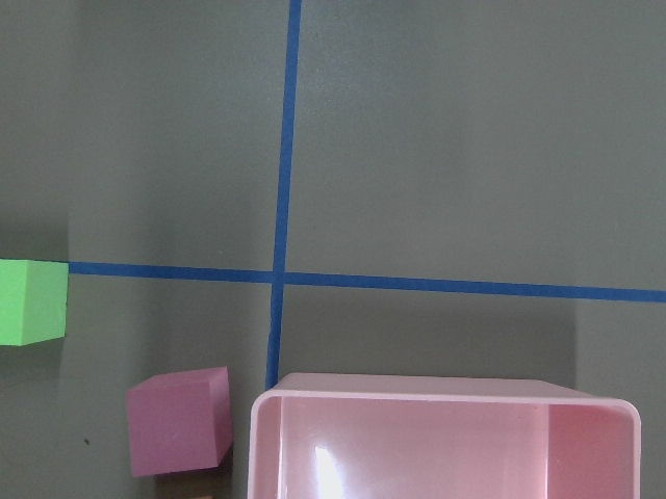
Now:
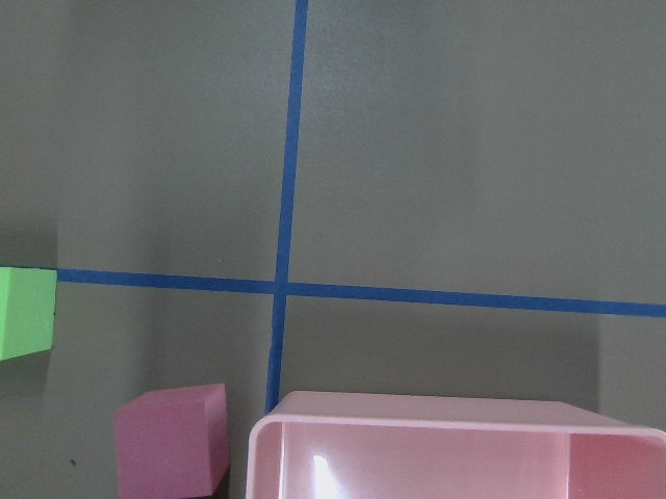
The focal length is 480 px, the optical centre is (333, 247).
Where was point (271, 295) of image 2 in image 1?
[269, 284]
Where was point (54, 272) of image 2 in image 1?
[66, 265]
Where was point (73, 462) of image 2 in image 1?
[87, 441]
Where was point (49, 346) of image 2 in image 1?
[62, 334]
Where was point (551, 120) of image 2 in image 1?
[529, 117]
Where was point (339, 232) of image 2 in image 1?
[332, 224]
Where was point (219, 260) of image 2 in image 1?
[220, 252]
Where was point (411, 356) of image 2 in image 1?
[401, 339]
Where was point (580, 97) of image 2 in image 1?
[557, 95]
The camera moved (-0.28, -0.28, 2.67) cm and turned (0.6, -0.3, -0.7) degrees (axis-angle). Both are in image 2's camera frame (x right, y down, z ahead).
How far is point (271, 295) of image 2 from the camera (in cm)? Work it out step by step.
Match in image 1: (269, 284)
Lens distortion: small
With the camera's turn undone = (269, 284) rotated by (-0.6, 0.3, 0.7) degrees = (271, 288)
Disparity in y = 288 - 295 = -7 px, too small to triangulate
Depth by eye ≈ 38.2 cm
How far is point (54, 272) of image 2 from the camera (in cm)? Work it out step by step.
Match in image 1: (66, 265)
Lens distortion: small
With the camera's turn undone = (66, 265) rotated by (-0.6, 0.3, 0.7) degrees = (69, 267)
Disparity in x = 69 - 54 = 15 px
Pixels from centre = 69 - 333 = -264 px
Depth = (focal length * move right - pixels from centre * move ahead) / disparity = (480 * (-0.28) - (-264) * 2.67) / 15 = (-134.4 - (-704.88)) / 15 = 570.48 / 15 = 38.0 cm
